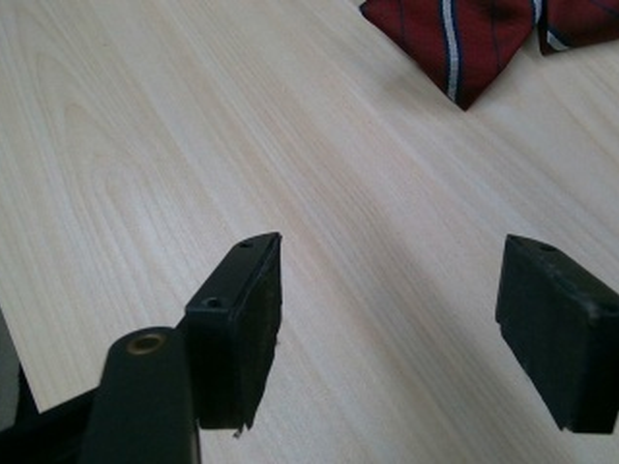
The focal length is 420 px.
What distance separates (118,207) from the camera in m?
0.203

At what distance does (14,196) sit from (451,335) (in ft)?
0.706

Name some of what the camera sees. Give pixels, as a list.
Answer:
- red striped tie (463, 37)

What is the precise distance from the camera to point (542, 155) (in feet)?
0.537

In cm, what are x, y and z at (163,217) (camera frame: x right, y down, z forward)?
(-6.5, -0.7, 19.6)

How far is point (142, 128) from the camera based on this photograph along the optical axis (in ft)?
0.700

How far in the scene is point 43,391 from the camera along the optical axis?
7.29 inches

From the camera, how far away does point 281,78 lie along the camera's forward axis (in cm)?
20.3

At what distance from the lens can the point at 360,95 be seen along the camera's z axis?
0.626 ft

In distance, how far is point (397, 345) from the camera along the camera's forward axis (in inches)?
6.17

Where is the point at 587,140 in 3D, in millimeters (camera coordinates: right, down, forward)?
(114, -38, 161)

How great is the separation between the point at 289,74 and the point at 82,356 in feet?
0.509

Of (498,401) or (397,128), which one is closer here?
(498,401)

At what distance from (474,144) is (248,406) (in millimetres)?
142

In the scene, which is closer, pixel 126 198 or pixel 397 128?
pixel 397 128

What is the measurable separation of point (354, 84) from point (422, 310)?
107 mm

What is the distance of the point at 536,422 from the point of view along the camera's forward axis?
0.138m

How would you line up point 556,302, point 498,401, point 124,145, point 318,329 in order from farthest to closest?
point 124,145, point 318,329, point 498,401, point 556,302
